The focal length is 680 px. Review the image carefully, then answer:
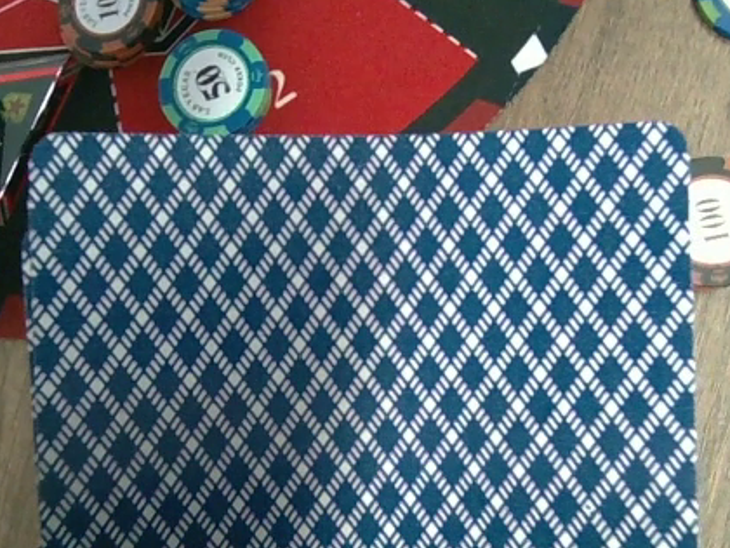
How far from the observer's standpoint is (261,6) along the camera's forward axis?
25.2 centimetres

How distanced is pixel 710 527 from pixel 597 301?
19.0cm

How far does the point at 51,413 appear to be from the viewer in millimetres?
61

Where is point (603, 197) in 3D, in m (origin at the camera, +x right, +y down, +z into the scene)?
(0.022, -0.007, 0.062)

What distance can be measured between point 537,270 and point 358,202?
18 mm

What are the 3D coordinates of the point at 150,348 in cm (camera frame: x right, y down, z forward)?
(-2.0, 0.7, 6.2)

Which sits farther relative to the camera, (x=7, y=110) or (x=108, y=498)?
(x=7, y=110)

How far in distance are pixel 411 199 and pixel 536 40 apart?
0.192 metres

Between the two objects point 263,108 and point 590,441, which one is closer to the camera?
point 590,441

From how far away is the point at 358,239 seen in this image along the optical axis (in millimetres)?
64

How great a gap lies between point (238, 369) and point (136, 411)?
1.0 cm

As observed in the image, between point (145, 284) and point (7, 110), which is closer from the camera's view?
point (145, 284)

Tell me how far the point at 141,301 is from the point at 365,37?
0.664 feet

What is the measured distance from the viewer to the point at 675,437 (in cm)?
6.1

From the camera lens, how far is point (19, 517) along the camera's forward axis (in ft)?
0.818

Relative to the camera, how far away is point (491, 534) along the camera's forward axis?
0.061m

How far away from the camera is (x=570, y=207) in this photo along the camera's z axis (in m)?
0.062

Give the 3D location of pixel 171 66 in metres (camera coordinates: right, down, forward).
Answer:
(-0.069, -0.074, 0.244)

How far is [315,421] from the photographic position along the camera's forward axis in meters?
0.062

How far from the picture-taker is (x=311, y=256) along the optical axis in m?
0.064
